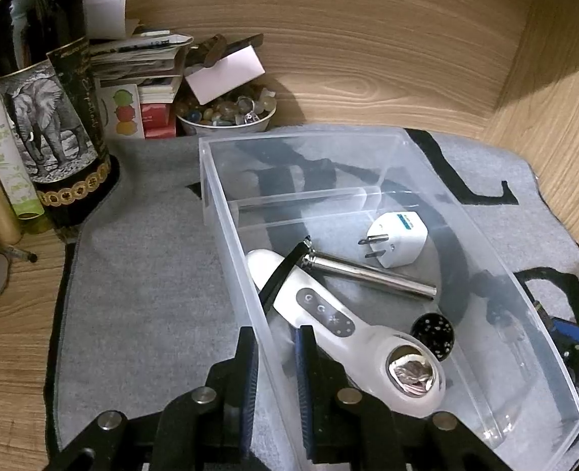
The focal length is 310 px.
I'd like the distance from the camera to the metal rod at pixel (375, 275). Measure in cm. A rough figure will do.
Around 21cm.
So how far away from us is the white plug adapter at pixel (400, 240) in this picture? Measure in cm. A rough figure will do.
21cm, roughly.
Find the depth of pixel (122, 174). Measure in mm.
Somewhere near 220mm.
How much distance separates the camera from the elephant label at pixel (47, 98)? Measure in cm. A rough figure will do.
Around 13cm.
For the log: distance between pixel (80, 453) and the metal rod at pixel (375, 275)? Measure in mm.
Estimated: 200mm.
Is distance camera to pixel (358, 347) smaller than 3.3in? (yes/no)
No
